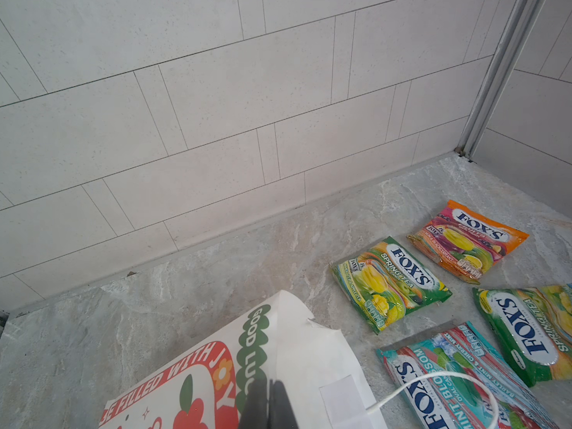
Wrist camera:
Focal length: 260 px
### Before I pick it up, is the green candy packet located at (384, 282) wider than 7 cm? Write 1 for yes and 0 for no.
1

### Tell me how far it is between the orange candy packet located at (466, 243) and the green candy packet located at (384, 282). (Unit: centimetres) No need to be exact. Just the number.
17

